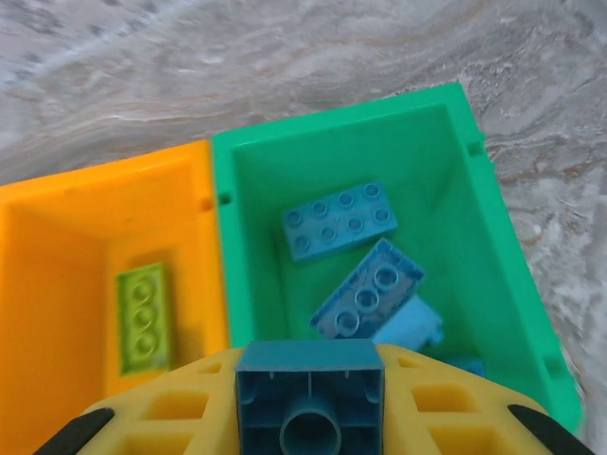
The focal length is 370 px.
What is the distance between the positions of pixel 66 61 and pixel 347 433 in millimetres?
380

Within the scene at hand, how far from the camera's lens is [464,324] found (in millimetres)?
194

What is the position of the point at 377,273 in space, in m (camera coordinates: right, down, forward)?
(0.039, 0.025, 0.202)

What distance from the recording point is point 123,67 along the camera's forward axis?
0.308m

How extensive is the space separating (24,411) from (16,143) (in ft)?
0.745

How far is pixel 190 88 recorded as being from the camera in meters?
0.290

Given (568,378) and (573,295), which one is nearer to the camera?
(568,378)

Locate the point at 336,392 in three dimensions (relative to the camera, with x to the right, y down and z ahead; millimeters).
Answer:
(6, 32, 71)

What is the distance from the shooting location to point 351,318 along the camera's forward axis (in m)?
0.196

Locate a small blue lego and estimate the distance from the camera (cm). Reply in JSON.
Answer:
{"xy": [310, 379], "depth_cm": 6.9}

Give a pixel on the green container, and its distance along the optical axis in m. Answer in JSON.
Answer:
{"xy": [498, 246], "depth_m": 0.145}

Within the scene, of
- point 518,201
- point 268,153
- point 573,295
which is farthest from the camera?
point 518,201

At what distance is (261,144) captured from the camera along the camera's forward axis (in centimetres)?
17.6

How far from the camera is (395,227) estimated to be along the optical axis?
0.213 metres

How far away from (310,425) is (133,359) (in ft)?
0.619

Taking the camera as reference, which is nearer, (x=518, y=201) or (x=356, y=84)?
(x=518, y=201)

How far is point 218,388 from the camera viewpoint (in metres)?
0.071

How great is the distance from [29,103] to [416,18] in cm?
32.5

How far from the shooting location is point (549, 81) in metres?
0.245
